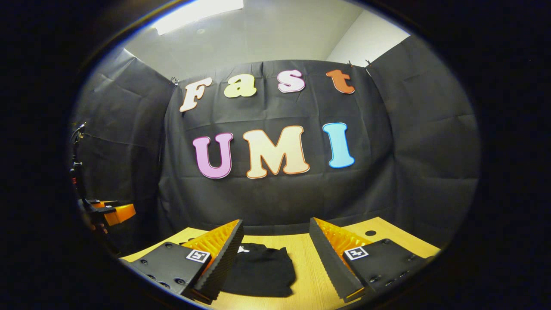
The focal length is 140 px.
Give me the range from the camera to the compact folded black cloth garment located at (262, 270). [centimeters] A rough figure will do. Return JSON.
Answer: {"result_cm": 34}
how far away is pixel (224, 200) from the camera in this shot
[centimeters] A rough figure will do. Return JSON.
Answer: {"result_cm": 79}
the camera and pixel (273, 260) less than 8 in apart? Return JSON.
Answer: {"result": false}
